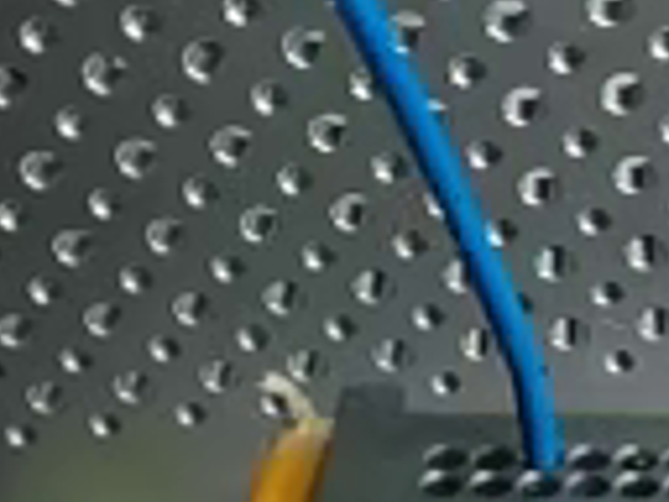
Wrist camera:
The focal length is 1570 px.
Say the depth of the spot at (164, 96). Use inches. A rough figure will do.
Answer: 13 inches.
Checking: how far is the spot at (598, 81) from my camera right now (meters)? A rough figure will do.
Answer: 0.31 meters.
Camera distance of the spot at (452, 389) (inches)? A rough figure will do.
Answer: 14 inches.
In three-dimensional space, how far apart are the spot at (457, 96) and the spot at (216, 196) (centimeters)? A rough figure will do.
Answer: 6 centimeters.
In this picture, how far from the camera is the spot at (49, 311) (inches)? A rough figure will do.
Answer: 14 inches.
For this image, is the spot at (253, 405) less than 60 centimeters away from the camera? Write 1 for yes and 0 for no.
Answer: 1
